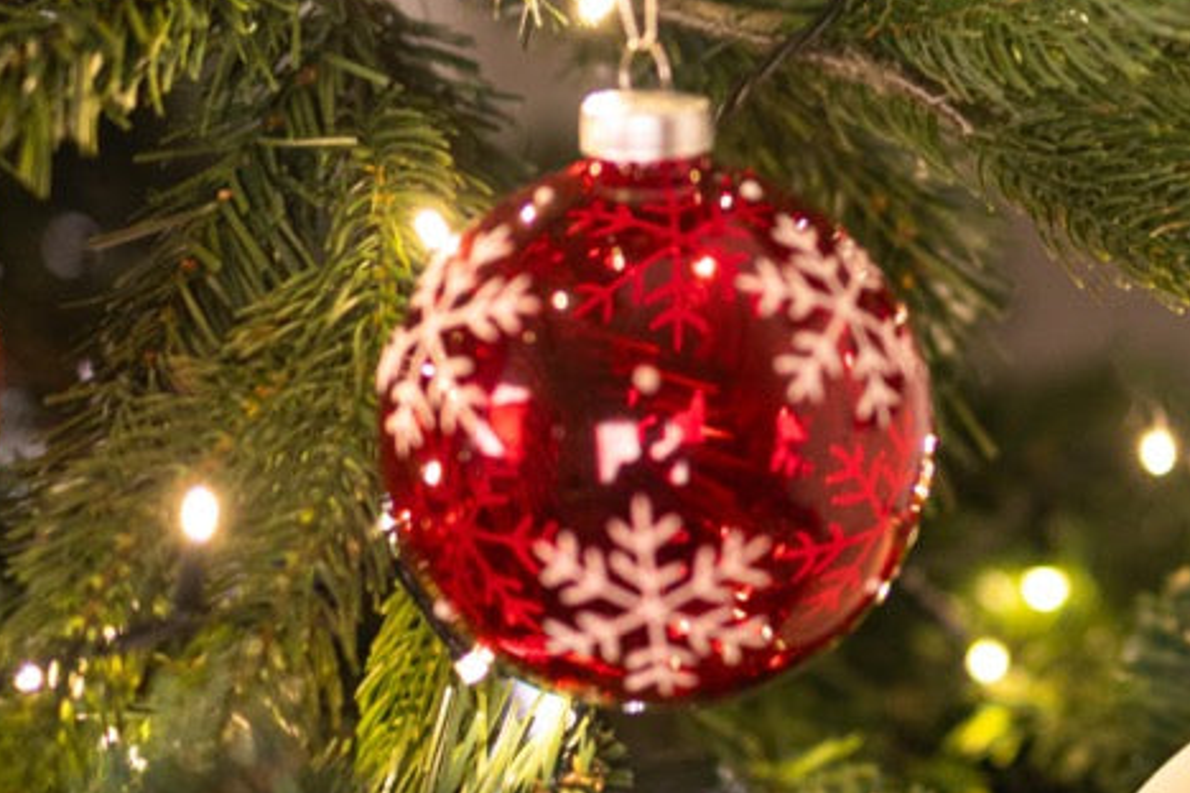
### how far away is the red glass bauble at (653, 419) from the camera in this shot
21.1 in.

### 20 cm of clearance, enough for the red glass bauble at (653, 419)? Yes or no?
Yes.

